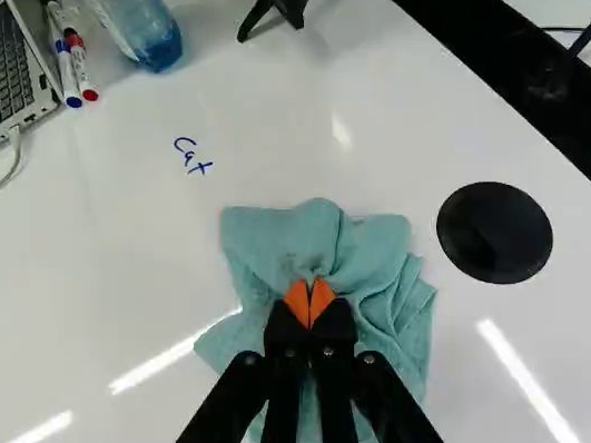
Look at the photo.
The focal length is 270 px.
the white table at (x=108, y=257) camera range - 267 millimeters.
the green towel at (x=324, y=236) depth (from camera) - 202 millimeters.
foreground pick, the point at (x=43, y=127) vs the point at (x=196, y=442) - The point at (x=196, y=442).
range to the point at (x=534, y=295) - 189 millimeters.
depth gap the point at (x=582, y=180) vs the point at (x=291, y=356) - 97 millimeters.
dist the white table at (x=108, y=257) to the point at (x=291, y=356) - 237 millimeters.
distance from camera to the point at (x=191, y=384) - 209 millimeters.
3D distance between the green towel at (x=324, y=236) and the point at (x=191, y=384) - 163 millimeters.
